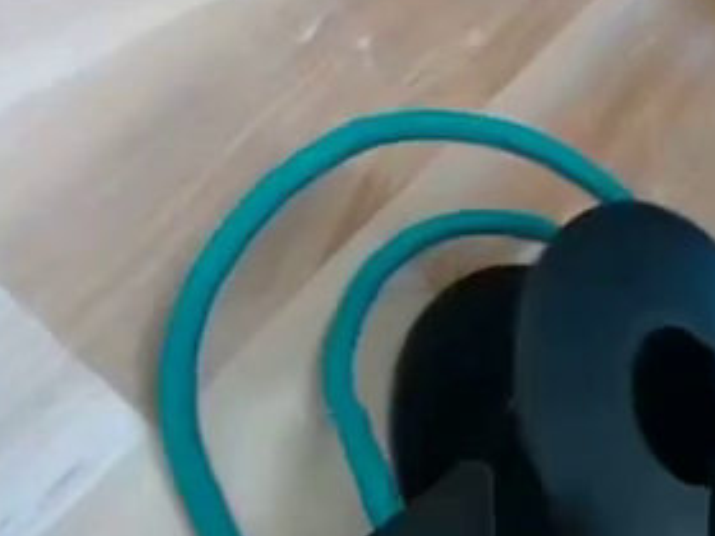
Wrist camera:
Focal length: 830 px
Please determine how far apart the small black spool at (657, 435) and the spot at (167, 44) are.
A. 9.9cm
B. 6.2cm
A. 9.9cm
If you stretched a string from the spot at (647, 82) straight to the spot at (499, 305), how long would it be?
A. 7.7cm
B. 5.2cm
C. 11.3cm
C. 11.3cm
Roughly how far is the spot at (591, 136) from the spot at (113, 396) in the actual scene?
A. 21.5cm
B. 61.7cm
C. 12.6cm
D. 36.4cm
C. 12.6cm
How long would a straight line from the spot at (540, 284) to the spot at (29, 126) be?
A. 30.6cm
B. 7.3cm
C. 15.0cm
B. 7.3cm
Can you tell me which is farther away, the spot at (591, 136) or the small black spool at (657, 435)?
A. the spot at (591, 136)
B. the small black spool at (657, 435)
A. the spot at (591, 136)
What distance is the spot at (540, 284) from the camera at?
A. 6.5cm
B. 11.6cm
B. 11.6cm
